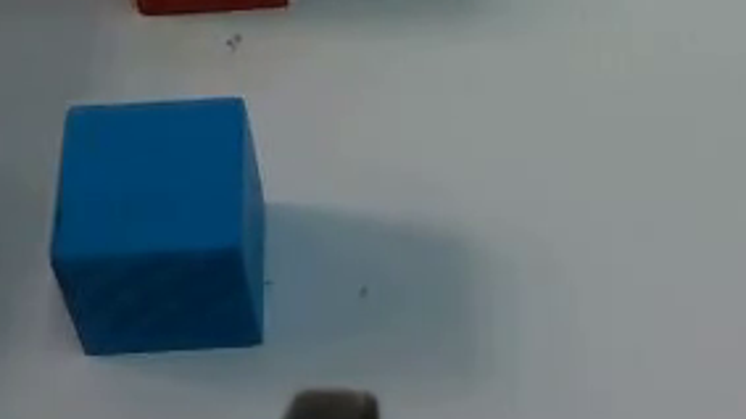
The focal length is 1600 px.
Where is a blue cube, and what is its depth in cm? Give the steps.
Pixel: (159, 241)
Edges: (149, 103), (163, 350)
Apparent span = √((163 - 149)² + (350 - 103)²) = 247 px
Real span ≈ 6.9 cm
Depth = focal length × real span / apparent span = 1600 × 6.9 / 247 = 44.7 cm
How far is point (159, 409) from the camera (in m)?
0.438
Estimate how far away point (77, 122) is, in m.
0.441
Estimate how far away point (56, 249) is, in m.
0.414
